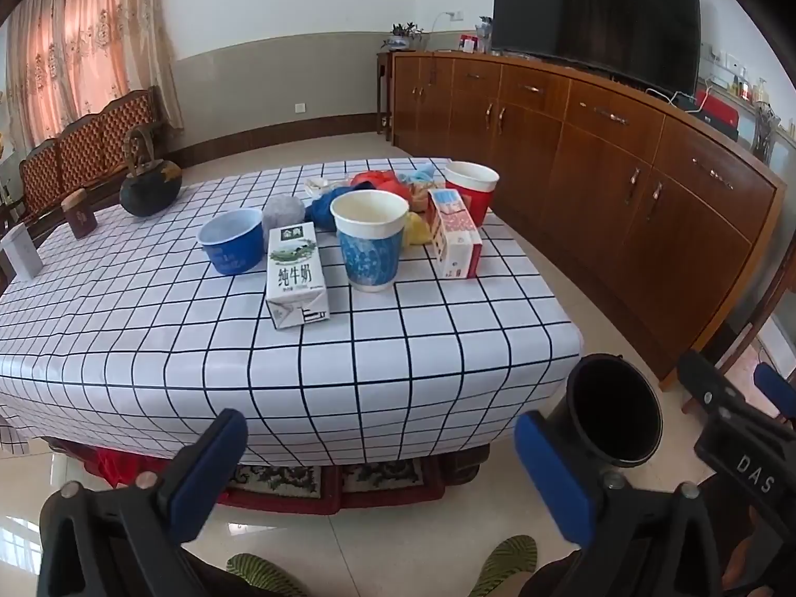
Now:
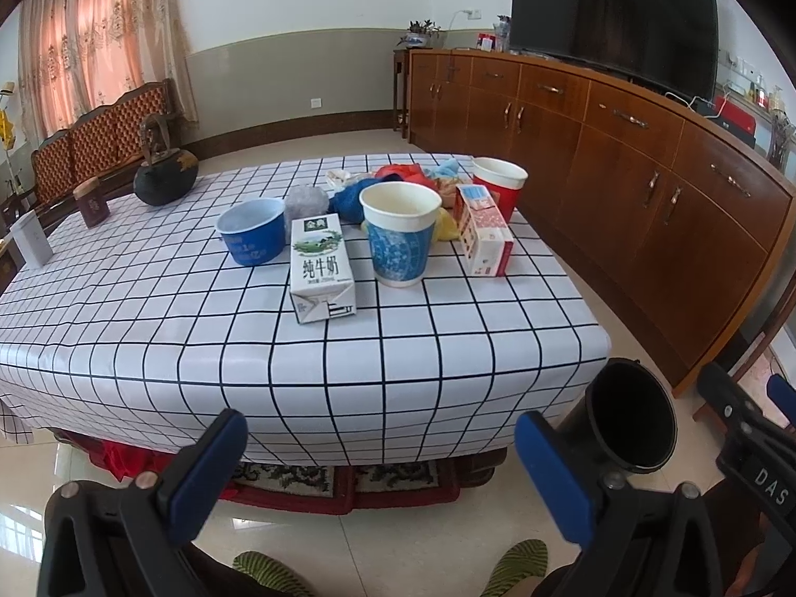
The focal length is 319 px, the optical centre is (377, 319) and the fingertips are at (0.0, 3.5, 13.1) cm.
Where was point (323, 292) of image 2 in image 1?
[297, 299]
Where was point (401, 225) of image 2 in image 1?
[369, 232]
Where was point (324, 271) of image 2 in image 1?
[298, 279]
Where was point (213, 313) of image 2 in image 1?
[196, 321]
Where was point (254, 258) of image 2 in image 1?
[235, 267]
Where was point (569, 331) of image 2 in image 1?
[539, 329]
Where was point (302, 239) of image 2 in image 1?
[278, 248]
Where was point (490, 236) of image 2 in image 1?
[459, 239]
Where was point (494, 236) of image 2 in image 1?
[462, 239]
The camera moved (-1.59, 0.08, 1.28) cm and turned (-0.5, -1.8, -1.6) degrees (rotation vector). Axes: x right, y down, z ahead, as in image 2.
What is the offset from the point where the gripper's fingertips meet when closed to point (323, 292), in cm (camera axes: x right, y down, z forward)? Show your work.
Same point in image 1: (297, 299)
Lens distortion: too large to triangulate
Depth by eye ≈ 25.7 cm
Right of the camera = (x - centre x) · depth / focal length = (323 - 377) · 25.7 / 319 = -4.4 cm
Down from the camera = (y - centre y) · depth / focal length = (292 - 319) · 25.7 / 319 = -2.2 cm
Offset = (right, down, depth) - fingertips = (-4.4, -2.2, 25.7) - (0.0, 3.5, 13.1) = (-4.4, -5.7, 12.6) cm
Between the fingers? no
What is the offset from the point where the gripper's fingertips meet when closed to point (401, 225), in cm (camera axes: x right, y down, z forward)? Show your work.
Same point in image 1: (369, 232)
Lens distortion: small
Corrected for the turn = (369, 232) rotated by (0.5, 1.8, 1.6) degrees = (381, 229)
Shift in x = 381 - 401 = -20 px
Pixels from centre = 381 - 377 = 4 px
Depth = (focal length · move right - pixels from centre · move ahead) / shift = (319 · (-1.59) - 4 · 1.28) / (-20) = (-507.21 - 5.12) / (-20) = -512.33 / (-20) = 25.6 cm
Right of the camera ≈ 2.0 cm
Down from the camera ≈ -7.8 cm
Offset = (right, down, depth) - fingertips = (2.0, -7.8, 25.6) - (0.0, 3.5, 13.1) = (2.0, -11.3, 12.5) cm
Between the fingers? no
